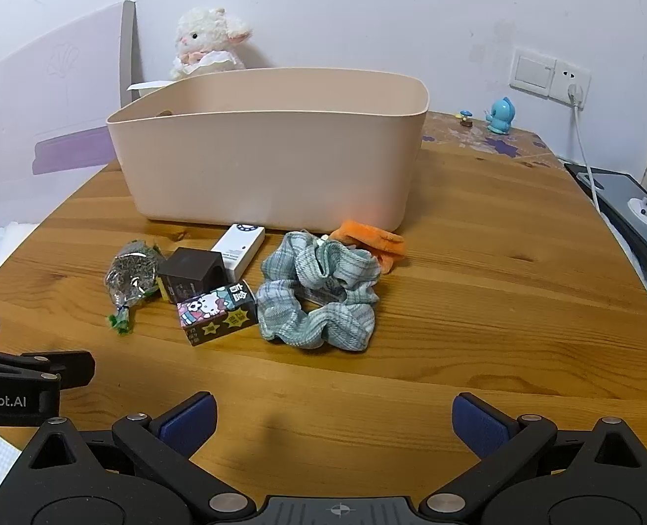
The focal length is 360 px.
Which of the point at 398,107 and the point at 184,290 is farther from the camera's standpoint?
the point at 398,107

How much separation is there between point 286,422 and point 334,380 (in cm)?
4.0

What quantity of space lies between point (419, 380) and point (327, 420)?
0.063 metres

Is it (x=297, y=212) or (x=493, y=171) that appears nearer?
(x=297, y=212)

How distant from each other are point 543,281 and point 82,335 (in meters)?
0.392

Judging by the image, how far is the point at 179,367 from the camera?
22.4 cm

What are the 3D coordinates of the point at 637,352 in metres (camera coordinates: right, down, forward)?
(0.264, 0.066, 0.220)

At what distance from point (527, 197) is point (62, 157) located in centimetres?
100.4

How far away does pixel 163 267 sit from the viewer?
25.4cm

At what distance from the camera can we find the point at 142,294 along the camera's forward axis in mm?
260

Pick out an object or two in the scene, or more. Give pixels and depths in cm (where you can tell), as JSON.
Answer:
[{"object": "orange scrap", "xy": [371, 240]}, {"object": "beige bin", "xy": [268, 161], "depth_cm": 27.9}]

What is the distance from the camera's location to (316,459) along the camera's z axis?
176 millimetres

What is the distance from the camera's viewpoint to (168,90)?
0.391 metres

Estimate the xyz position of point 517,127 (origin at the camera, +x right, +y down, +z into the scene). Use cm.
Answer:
(39.5, -29.4, 65.8)

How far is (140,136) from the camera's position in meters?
0.282

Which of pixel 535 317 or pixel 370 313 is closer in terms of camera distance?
pixel 370 313

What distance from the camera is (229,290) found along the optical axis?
0.246 meters

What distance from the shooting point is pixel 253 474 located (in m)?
0.169
